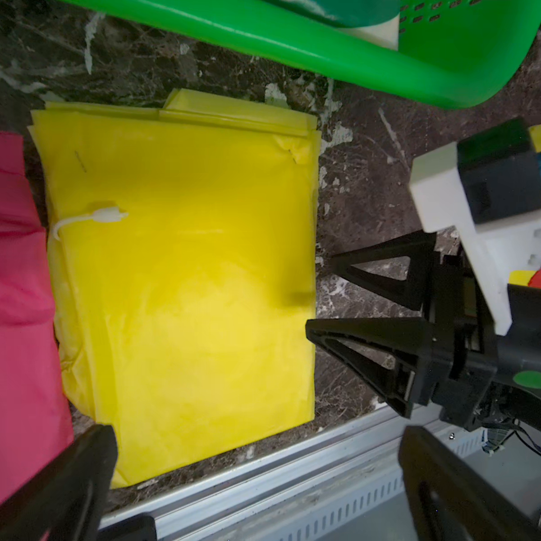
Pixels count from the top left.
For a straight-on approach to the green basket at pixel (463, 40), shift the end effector 5.0 inches right and 4.8 inches up.
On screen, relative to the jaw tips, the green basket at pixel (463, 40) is higher.
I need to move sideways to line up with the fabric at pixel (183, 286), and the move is 1.9 inches left.
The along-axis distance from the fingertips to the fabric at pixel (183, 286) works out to 4.4 inches.
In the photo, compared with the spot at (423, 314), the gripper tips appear lower.
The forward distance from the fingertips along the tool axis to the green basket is 6.5 inches.
